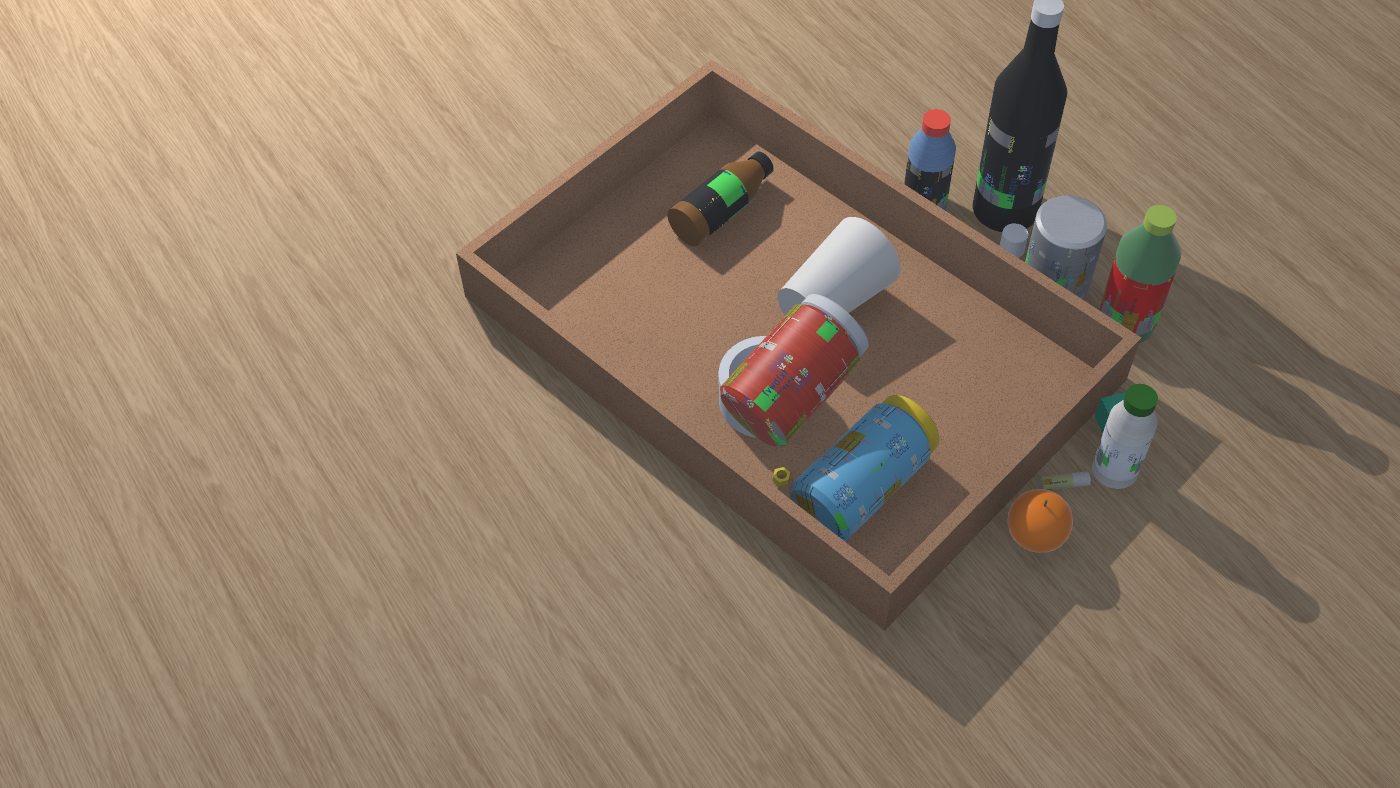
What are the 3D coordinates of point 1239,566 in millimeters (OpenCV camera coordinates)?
(527, 168, 1562)

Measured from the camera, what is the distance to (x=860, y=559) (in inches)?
58.58

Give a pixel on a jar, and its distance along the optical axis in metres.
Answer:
(866, 465), 1.544 metres

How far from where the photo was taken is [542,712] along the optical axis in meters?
1.486

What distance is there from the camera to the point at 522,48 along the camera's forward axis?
1995mm

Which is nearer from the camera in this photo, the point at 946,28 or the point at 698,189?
the point at 698,189

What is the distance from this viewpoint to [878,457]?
5.086ft

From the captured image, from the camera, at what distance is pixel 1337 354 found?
170.7 centimetres

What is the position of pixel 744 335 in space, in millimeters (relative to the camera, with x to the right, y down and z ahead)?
(48, -63, 1730)

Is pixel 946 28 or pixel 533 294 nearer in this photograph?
pixel 533 294

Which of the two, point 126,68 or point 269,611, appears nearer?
point 269,611

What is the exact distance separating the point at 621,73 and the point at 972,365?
0.593 meters

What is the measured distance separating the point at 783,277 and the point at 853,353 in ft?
0.779

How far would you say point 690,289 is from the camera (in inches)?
69.57

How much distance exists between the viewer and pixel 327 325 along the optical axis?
5.741 ft

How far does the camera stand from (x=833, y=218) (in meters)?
1.823

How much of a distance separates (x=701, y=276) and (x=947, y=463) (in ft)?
1.158

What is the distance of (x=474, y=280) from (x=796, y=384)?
1.307 feet
